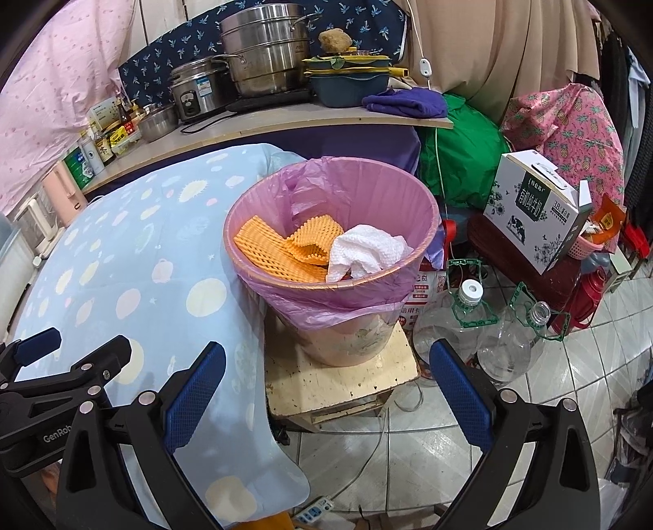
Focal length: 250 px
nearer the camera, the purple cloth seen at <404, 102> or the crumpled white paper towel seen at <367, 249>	crumpled white paper towel
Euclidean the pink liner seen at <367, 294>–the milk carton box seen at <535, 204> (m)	0.573
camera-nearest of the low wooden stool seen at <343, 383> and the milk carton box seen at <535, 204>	low wooden stool
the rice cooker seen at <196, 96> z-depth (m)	0.656
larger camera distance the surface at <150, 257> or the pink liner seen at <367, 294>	surface at <150, 257>
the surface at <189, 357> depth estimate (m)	0.199
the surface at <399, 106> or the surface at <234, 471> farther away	surface at <399, 106>
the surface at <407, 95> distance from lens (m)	0.482
